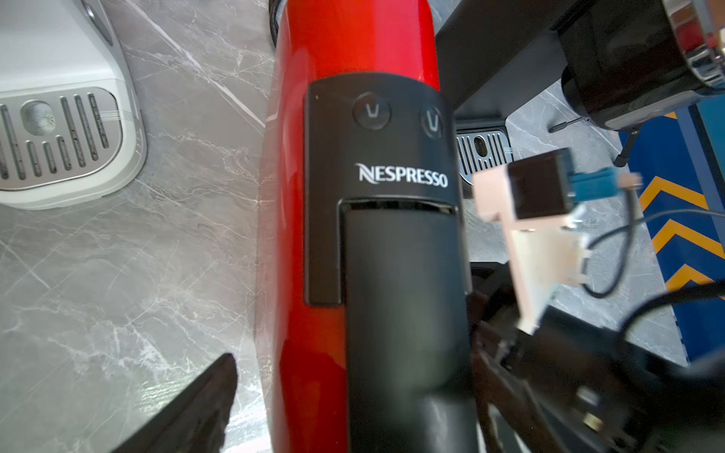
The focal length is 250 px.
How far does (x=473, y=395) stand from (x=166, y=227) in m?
0.263

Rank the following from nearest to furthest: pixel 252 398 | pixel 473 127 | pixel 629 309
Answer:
1. pixel 252 398
2. pixel 473 127
3. pixel 629 309

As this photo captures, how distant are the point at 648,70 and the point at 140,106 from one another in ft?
1.340

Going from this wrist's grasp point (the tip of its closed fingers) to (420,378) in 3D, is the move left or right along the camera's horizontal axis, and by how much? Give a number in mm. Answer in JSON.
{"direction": "right", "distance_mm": 19}

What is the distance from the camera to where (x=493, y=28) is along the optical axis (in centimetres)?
24.8

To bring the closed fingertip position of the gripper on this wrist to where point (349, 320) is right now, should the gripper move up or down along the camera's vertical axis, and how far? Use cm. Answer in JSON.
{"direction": "up", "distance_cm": 2.3}

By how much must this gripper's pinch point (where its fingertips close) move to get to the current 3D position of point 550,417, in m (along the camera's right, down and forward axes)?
(0.107, 0.049, 0.043)

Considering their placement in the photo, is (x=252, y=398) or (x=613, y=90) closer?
(x=613, y=90)

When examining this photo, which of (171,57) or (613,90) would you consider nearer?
(613,90)

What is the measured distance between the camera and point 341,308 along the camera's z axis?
7.7 cm

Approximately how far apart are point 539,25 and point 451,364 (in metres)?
0.264

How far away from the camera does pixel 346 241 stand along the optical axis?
78 millimetres

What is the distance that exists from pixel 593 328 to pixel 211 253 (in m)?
0.288

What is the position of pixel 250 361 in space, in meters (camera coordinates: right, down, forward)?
(-0.096, 0.120, 0.234)

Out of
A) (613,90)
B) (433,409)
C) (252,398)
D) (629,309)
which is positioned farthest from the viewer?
(629,309)

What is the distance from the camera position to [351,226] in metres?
0.078

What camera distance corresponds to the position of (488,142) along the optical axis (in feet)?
1.132

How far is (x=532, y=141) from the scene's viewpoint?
1.347 ft

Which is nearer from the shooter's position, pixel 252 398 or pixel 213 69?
pixel 252 398

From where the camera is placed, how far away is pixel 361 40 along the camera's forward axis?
0.092m

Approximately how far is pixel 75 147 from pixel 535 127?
57.2 cm

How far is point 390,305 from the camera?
0.074 m

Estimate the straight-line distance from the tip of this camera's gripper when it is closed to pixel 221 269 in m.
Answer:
0.192

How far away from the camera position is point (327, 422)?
0.246ft

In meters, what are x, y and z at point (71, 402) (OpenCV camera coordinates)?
(-0.216, 0.129, 0.193)

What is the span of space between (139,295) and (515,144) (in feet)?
1.653

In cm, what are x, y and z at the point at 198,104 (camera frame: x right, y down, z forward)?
(-16.0, -11.3, 26.0)
